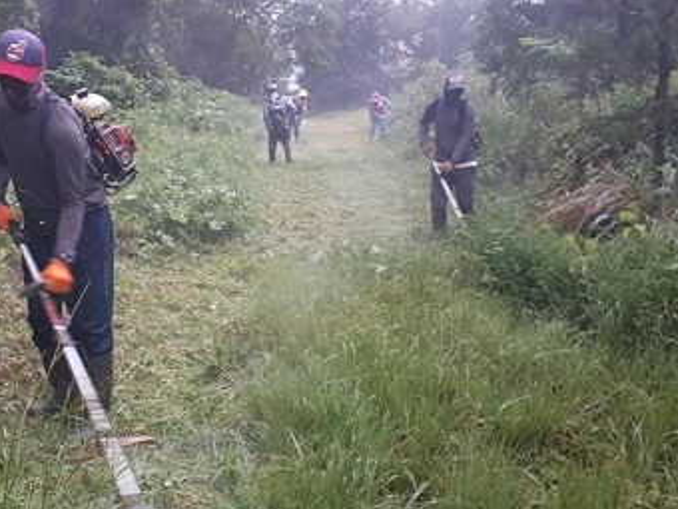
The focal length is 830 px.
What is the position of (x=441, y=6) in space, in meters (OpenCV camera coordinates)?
(5.31, -12.83, 43.31)

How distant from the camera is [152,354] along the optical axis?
4.81m

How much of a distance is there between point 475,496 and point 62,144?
2.18 meters

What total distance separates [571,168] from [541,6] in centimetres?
220

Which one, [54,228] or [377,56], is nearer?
[54,228]

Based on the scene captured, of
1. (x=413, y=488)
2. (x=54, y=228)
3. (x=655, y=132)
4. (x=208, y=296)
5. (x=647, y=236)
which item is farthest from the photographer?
(x=655, y=132)

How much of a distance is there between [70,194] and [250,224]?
15.8 feet

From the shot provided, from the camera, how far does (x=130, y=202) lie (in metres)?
7.75

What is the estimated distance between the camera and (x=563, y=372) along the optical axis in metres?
3.94

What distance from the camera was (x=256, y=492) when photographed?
9.34 ft

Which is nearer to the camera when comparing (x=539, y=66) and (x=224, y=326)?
(x=224, y=326)

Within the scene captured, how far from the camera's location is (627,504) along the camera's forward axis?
9.44ft

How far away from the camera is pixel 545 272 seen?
496 cm

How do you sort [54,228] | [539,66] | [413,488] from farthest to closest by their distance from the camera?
[539,66]
[54,228]
[413,488]

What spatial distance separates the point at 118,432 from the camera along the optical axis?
12.4 feet

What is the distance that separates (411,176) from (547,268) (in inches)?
312

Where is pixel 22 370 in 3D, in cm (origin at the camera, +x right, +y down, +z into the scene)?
(-164, 60, 427)

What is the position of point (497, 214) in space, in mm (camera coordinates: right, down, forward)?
(1308, -331, 6965)

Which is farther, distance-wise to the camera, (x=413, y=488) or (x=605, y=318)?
(x=605, y=318)

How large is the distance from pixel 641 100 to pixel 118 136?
707 centimetres

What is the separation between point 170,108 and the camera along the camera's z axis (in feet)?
53.3

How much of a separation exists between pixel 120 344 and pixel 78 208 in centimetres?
151

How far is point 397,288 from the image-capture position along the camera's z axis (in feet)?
17.4
